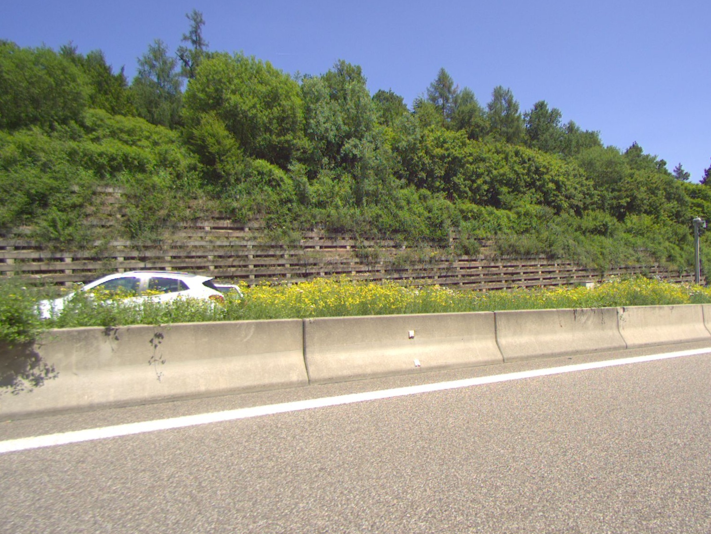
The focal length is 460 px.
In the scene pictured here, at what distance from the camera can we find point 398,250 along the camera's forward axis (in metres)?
34.6

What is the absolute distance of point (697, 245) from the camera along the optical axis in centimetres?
5690

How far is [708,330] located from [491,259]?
28.2 meters

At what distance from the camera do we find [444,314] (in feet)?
24.4

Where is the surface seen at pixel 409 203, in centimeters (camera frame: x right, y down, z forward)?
(426, -481, 3678)

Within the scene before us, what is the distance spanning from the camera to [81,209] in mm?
25685

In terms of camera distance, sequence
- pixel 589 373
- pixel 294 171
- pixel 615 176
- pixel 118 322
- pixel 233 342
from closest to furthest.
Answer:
pixel 118 322 → pixel 233 342 → pixel 589 373 → pixel 294 171 → pixel 615 176

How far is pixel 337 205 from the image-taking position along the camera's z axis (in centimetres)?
3329

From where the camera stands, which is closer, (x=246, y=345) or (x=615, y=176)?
(x=246, y=345)

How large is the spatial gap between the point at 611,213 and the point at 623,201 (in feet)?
20.2

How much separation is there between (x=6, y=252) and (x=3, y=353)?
23.4m

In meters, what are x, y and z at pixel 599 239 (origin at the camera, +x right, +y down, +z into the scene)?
(25.15, -2.71, 47.05)

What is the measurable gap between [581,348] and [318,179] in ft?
88.6

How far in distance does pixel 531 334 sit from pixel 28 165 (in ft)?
89.4

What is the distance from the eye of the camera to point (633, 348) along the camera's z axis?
353 inches

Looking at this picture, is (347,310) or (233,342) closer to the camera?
(233,342)

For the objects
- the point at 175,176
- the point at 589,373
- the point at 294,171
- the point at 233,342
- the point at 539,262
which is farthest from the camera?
the point at 539,262

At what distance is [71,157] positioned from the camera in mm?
26387

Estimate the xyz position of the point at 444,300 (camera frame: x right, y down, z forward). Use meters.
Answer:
(1.65, 0.58, 8.51)

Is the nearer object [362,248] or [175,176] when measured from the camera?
[175,176]

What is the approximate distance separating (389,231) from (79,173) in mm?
20079

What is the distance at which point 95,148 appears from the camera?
26448 mm

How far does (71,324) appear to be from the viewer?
5.15 m
